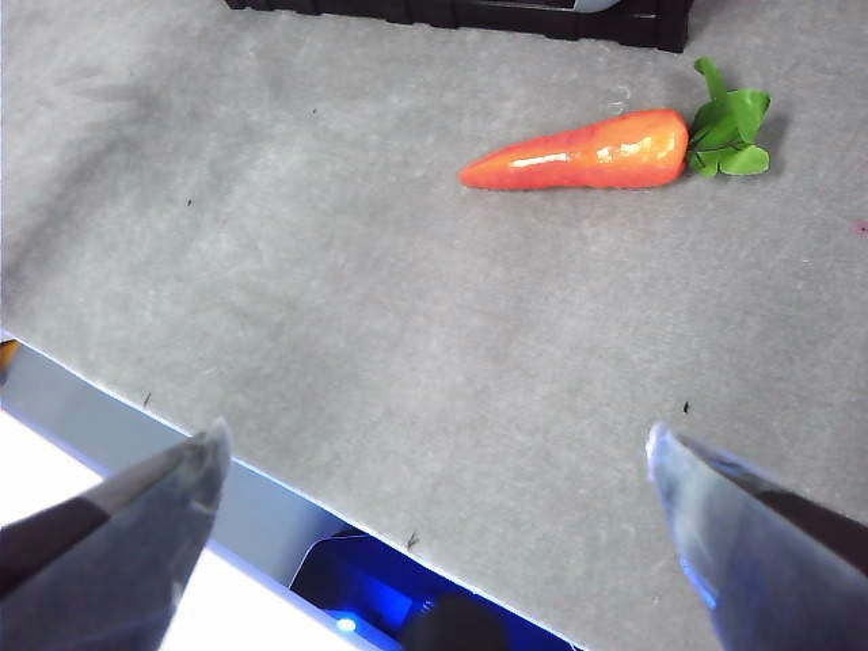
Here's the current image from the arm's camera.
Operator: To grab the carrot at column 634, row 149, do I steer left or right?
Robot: Right, judging by the image.
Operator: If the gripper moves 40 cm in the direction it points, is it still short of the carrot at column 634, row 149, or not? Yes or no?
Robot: no
